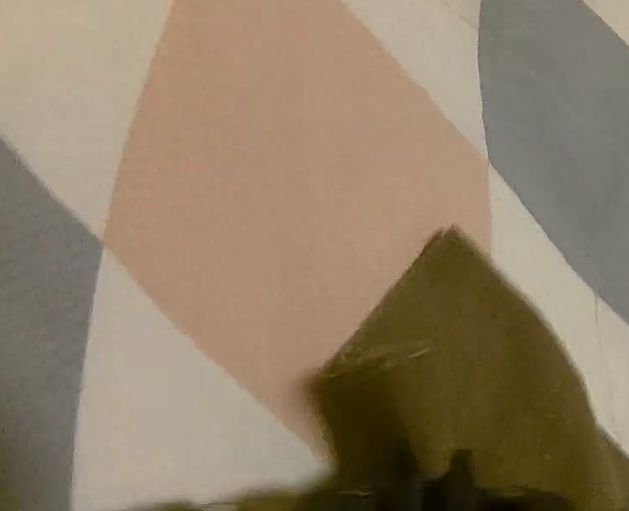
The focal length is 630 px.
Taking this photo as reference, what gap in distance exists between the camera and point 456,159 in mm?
180

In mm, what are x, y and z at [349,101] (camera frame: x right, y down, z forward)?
(9, -43, 172)

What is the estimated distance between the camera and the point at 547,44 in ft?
0.712

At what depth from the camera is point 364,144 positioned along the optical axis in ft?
0.551

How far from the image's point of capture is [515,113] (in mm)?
198

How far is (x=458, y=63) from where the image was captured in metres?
0.197

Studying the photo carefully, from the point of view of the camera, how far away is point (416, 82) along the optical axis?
0.185 metres

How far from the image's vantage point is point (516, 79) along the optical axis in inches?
8.06

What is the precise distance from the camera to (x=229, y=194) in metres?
0.147

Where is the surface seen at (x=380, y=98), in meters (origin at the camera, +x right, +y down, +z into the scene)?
(0.018, -0.046, 0.177)

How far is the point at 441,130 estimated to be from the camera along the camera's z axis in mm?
182
